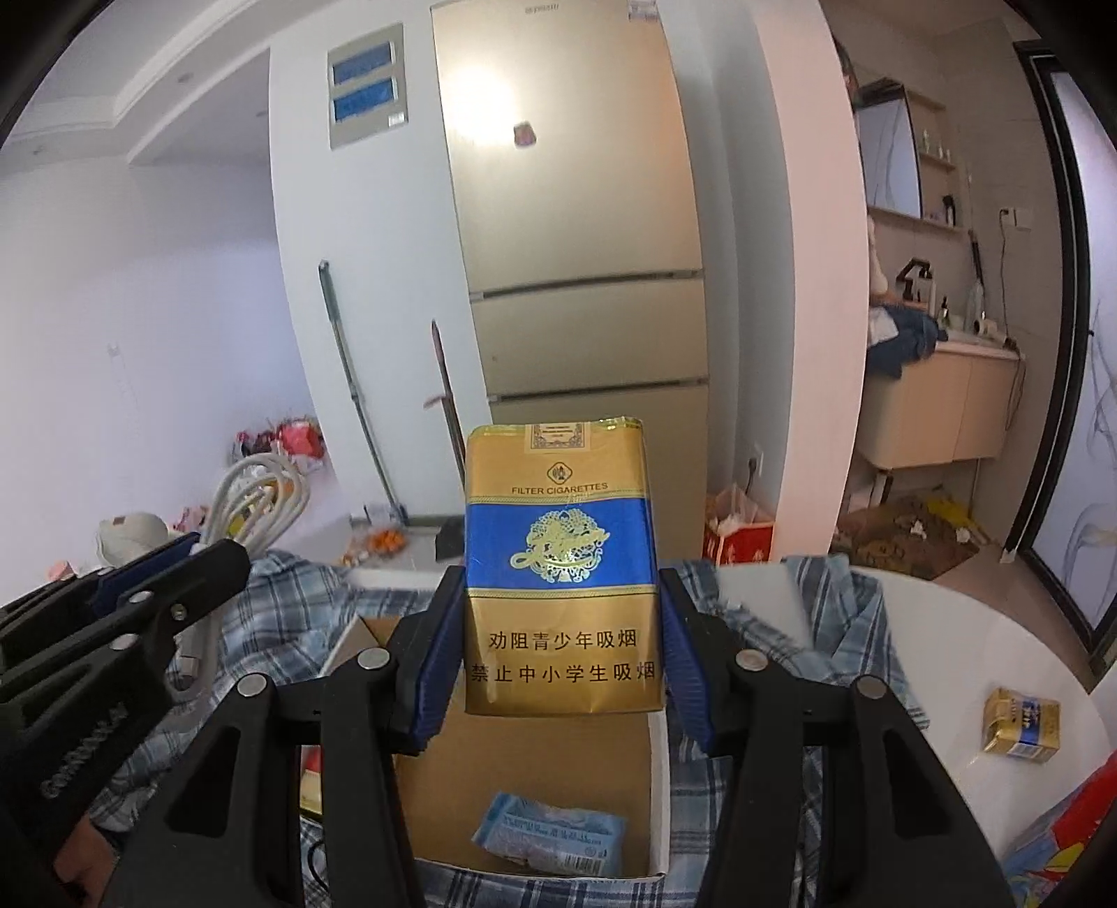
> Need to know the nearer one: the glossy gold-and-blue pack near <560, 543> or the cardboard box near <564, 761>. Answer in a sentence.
Measured from the camera, the closer of the glossy gold-and-blue pack near <560, 543> and the cardboard box near <564, 761> is the glossy gold-and-blue pack.
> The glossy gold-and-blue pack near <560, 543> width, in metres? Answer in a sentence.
The glossy gold-and-blue pack near <560, 543> is roughly 0.050 metres across.
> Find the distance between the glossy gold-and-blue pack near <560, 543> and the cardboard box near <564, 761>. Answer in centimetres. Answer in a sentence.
The distance separating the glossy gold-and-blue pack near <560, 543> and the cardboard box near <564, 761> is roughly 20.9 centimetres.
